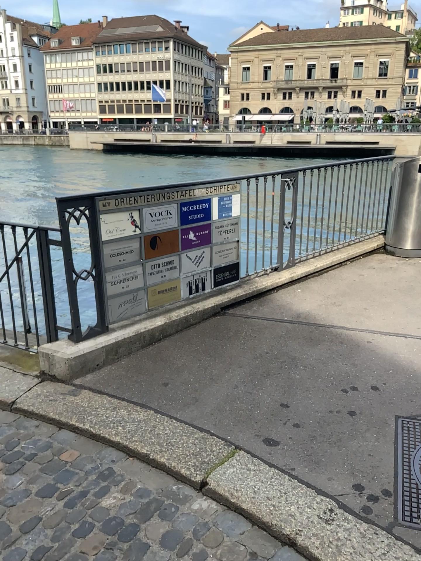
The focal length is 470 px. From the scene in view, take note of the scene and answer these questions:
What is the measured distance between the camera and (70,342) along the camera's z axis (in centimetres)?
324

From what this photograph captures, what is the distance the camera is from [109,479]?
7.46 ft

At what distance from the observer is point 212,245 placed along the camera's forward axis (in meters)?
3.96

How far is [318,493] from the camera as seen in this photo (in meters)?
2.09

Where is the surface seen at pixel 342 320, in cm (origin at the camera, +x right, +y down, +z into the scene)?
(108, 37, 381)

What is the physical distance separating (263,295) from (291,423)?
189 cm

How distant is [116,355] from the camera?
335 cm

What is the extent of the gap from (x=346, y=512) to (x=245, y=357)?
4.63 feet

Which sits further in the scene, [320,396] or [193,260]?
[193,260]

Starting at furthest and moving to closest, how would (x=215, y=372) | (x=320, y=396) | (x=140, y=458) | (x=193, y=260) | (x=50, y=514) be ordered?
(x=193, y=260)
(x=215, y=372)
(x=320, y=396)
(x=140, y=458)
(x=50, y=514)

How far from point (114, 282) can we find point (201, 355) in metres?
0.81

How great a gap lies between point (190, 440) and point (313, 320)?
1722mm

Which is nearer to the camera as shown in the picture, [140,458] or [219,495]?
[219,495]

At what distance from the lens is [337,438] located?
2.45 m

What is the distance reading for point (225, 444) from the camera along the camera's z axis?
7.99 ft

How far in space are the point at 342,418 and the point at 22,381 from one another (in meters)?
2.07

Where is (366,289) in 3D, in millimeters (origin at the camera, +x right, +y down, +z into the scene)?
(1487, 142, 4453)

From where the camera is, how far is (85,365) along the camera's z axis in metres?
3.23

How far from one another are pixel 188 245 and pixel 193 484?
6.45 feet

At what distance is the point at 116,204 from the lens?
3.22 m

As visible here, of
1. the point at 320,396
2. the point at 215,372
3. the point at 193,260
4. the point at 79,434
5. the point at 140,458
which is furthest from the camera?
the point at 193,260

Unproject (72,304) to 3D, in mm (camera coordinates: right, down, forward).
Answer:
(-924, 204, 3154)

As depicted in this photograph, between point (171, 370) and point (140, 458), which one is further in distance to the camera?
point (171, 370)
